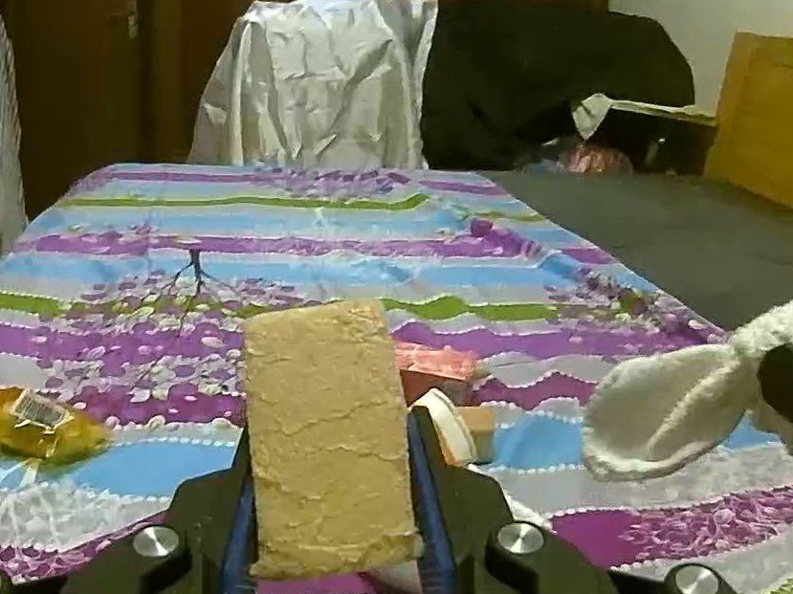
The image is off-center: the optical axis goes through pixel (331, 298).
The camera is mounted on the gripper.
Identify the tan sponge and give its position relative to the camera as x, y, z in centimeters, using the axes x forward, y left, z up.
[9.2, 0.1, -2.3]
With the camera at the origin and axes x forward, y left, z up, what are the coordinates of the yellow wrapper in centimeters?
[37.6, 21.6, -9.5]
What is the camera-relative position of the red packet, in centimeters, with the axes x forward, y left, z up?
[51.0, -8.5, -6.3]
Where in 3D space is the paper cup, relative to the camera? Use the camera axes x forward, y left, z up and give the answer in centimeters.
[35.9, -7.3, -8.3]
